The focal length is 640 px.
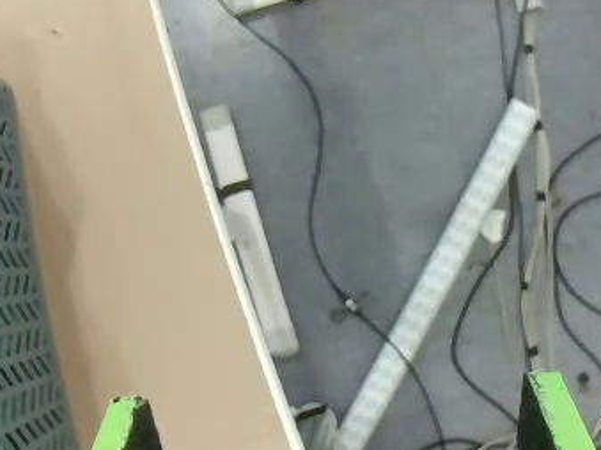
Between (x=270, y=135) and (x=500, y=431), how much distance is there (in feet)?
2.501

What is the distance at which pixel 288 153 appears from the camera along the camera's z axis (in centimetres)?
129.1

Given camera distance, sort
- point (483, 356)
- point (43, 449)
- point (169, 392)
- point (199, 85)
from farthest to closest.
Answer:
point (199, 85)
point (483, 356)
point (169, 392)
point (43, 449)

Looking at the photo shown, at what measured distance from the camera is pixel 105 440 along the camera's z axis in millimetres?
121

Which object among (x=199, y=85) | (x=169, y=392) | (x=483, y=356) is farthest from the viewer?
(x=199, y=85)

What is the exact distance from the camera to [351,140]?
1.277 metres

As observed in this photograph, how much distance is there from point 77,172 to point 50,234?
0.148 ft

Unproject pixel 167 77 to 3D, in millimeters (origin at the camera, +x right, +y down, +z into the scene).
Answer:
(-88, -96, 408)

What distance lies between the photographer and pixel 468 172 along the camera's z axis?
1247 millimetres

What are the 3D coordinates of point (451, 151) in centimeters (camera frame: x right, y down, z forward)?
(29.7, -14.7, 125.2)

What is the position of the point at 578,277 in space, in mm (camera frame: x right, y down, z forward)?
(556, 105, 1211)

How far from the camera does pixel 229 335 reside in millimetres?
397

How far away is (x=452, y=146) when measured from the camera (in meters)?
1.252

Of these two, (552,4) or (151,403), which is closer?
(151,403)

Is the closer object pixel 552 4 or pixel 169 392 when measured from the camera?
pixel 169 392

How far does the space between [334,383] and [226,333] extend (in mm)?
903

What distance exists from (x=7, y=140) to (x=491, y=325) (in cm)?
104.0

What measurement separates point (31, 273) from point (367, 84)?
0.988 metres

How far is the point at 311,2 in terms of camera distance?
4.258ft

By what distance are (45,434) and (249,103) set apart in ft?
3.332

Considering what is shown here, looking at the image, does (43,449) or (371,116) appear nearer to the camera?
(43,449)

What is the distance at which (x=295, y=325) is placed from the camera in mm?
1274

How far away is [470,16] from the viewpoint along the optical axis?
1.257m
